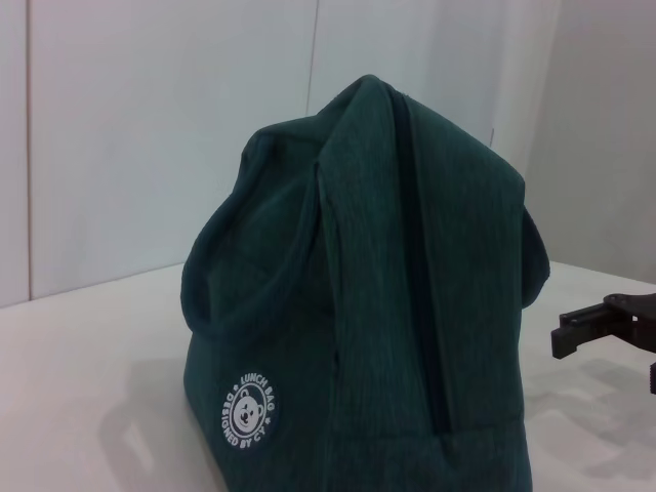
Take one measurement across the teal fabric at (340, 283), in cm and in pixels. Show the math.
Real size ≈ 18.5 cm
Opposite edges: (182, 283), (542, 283)
Size in pixels = 542 - 182 = 360 px
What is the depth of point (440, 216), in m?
0.262
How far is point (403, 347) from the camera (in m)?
0.251
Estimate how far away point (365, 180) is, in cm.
26.1
